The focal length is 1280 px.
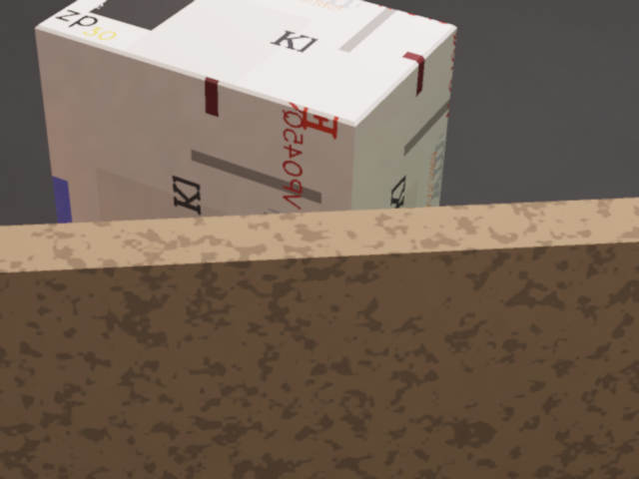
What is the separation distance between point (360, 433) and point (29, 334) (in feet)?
0.185

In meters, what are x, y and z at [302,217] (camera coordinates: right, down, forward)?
(-0.003, -0.003, 0.194)

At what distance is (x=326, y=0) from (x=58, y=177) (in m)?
0.090

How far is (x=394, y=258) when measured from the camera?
0.188 meters

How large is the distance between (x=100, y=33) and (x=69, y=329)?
0.159 metres

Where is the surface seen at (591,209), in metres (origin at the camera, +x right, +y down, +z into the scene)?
(0.042, -0.005, 0.198)

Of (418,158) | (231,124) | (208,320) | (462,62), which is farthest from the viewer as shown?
(462,62)

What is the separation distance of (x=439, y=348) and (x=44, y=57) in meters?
0.179

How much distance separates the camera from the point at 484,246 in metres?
0.189

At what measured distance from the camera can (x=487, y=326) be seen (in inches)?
7.81

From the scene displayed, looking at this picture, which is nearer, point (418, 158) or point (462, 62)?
point (418, 158)

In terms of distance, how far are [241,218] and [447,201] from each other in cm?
39.8

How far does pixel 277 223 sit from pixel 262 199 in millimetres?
135

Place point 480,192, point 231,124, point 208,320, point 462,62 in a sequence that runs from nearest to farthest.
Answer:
point 208,320 → point 231,124 → point 480,192 → point 462,62

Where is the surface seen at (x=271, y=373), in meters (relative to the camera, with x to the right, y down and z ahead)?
(-0.008, 0.021, 0.199)

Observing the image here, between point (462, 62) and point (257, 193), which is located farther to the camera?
point (462, 62)

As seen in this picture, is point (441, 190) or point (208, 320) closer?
point (208, 320)

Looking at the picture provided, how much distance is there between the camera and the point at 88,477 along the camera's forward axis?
208 millimetres

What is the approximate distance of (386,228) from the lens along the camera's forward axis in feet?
0.632

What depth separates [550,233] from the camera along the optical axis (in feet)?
0.632

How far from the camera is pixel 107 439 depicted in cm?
20.3

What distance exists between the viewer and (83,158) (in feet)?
1.158

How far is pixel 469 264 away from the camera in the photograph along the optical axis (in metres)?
0.191
